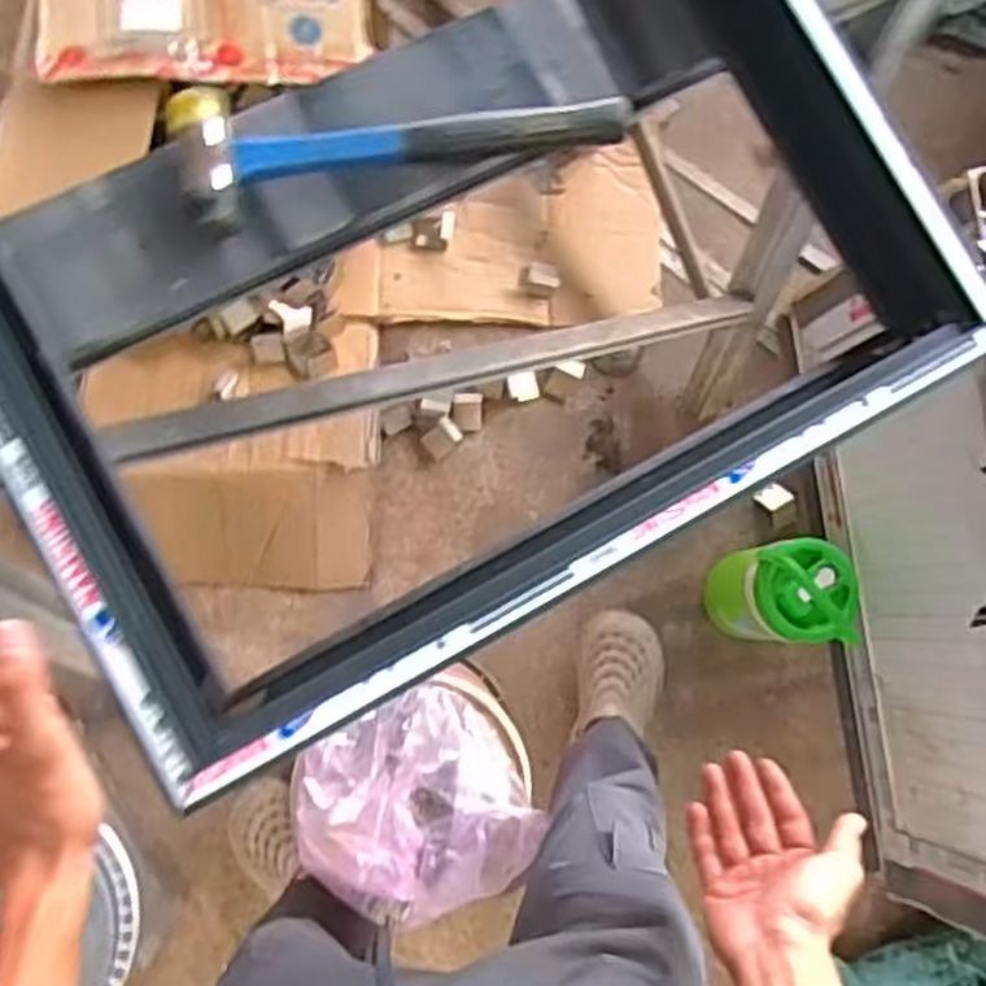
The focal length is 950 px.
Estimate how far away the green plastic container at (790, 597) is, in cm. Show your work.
Opposite edges: (702, 591), (859, 591)
True size ~ 21.5 cm
Size in pixels = 859 - 702 = 157 px
Depth = focal length * true size / size in pixels = 950 * 21.5 / 157 = 130.1 cm
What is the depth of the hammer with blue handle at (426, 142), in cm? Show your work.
Opposite edges: (166, 121), (625, 133)
True size ~ 30.4 cm
Size in pixels = sqrt((625 - 166)**2 + (133 - 121)**2) = 459 px
Depth = focal length * true size / size in pixels = 950 * 30.4 / 459 = 62.9 cm
